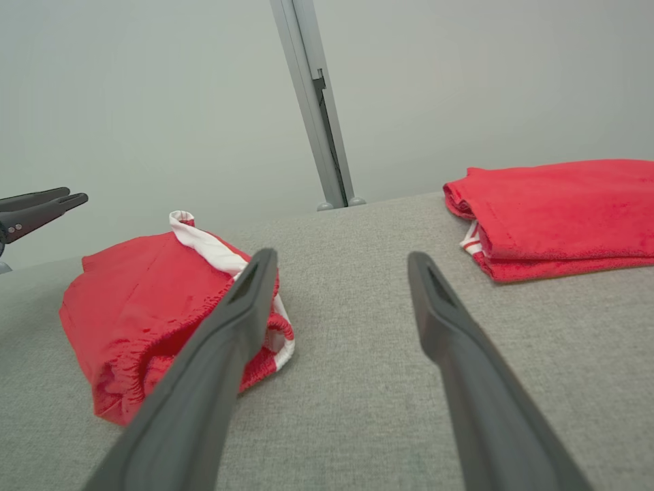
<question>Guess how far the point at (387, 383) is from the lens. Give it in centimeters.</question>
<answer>The point at (387, 383) sits about 19 cm away.</answer>
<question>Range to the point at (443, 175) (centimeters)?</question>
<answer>Estimated at 66 cm.</answer>
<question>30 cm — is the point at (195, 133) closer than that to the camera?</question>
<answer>No.</answer>
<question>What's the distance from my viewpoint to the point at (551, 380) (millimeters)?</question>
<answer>It's about 168 mm away.</answer>
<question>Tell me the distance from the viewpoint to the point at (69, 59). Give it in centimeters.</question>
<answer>63 cm or so.</answer>
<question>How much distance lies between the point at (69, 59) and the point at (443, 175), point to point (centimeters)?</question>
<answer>Straight line: 75 cm.</answer>
